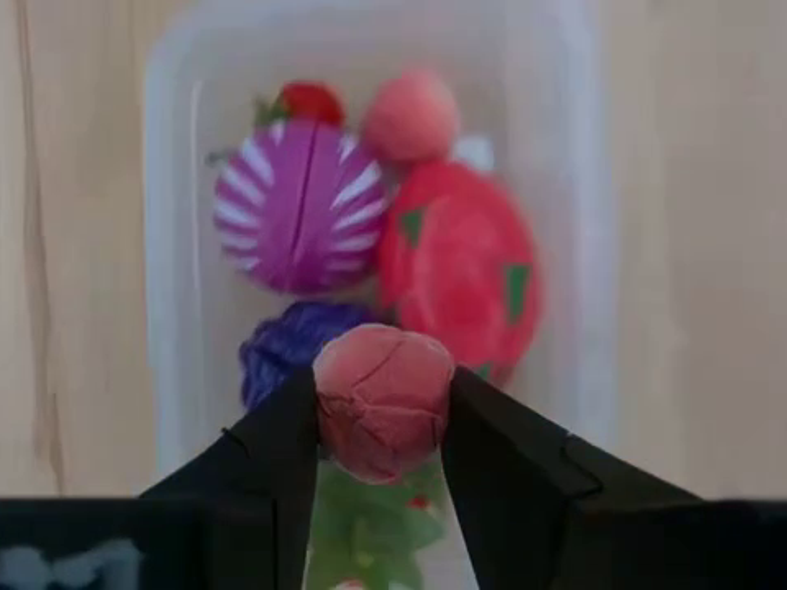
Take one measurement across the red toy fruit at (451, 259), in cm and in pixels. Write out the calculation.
Real size ≈ 4.8 cm
Endpoints: (387, 223), (540, 308)
Apparent size = √((540 − 387)² + (308 − 223)²) = 175 px
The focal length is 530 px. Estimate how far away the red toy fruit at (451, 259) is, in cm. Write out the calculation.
Depth = focal length × real size / apparent size = 530 × 4.8 / 175 = 14.5 cm
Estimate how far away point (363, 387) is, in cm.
9.2
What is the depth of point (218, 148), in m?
0.203
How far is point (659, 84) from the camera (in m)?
0.172
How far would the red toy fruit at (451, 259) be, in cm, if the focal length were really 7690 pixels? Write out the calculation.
Depth = focal length × real size / apparent size = 7690 × 4.8 / 175 = 210.9 cm
